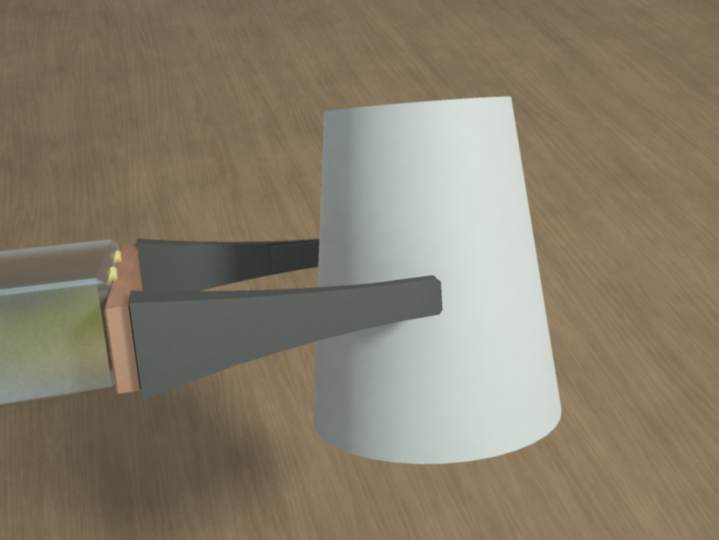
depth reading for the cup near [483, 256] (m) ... 0.222
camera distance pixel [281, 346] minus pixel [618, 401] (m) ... -0.272
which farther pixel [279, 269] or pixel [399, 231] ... pixel [279, 269]
